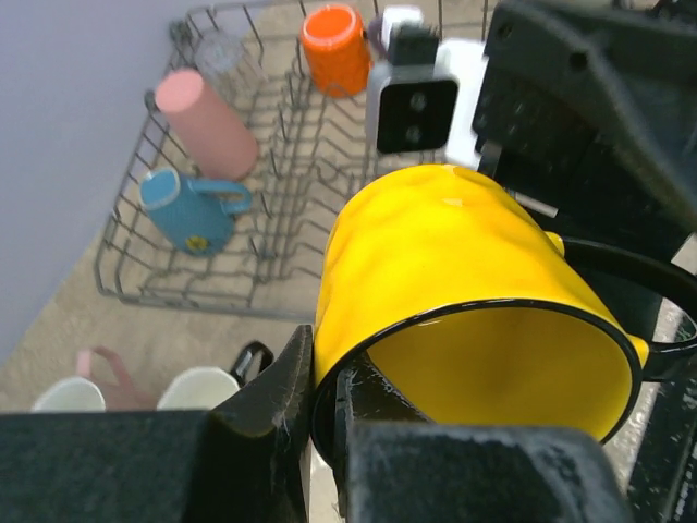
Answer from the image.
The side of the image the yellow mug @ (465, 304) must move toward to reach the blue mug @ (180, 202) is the left.
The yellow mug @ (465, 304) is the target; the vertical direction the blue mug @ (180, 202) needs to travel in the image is down.
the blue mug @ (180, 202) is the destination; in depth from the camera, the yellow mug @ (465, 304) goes farther
